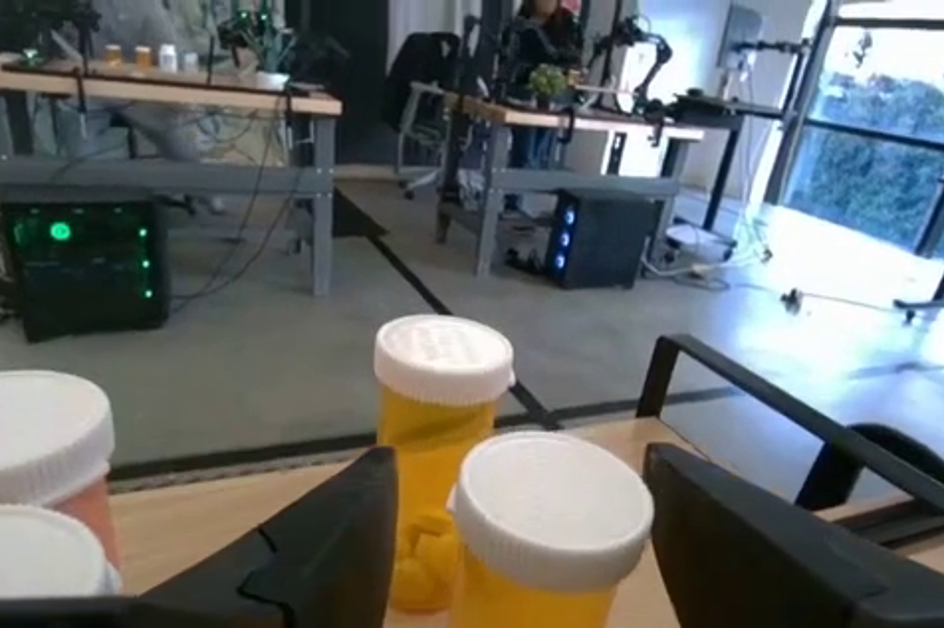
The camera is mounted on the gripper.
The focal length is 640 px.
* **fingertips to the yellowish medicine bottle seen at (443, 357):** 1.3 cm left, 1.6 cm up, 1.4 cm forward
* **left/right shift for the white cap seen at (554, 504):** 0.2 cm right
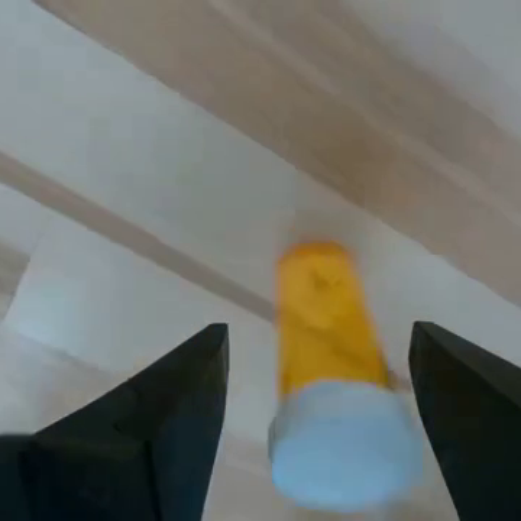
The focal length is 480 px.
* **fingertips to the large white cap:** 0.2 cm right, 0.4 cm down, 2.7 cm back
